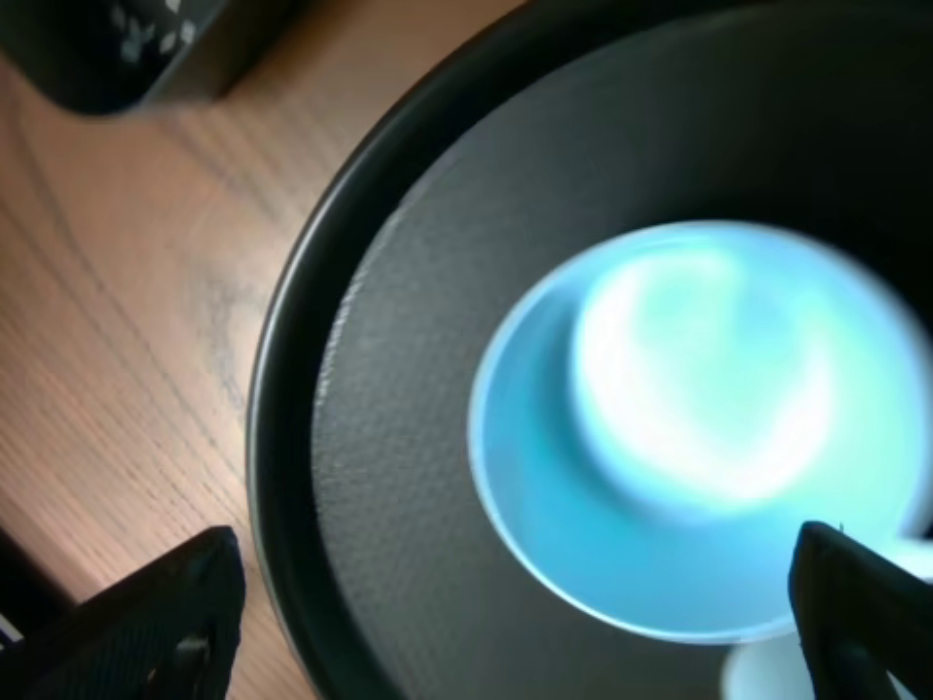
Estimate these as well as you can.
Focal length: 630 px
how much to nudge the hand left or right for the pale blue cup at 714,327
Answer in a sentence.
With respect to the gripper tips, the lateral displacement of the pale blue cup is 63 mm right.
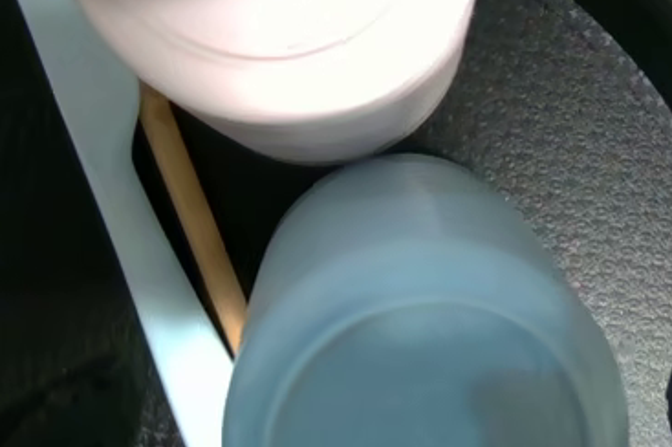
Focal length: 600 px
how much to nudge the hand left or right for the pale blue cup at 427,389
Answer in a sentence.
With respect to the gripper tips, the lateral displacement of the pale blue cup is 4 mm right.
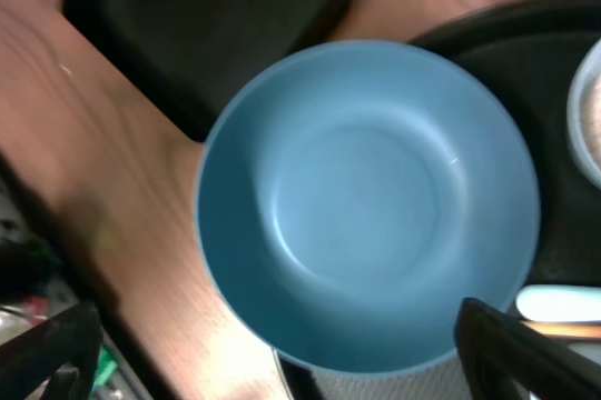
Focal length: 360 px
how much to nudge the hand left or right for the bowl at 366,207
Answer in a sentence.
With respect to the gripper tips, the lateral displacement of the bowl at 366,207 is 65 mm right.
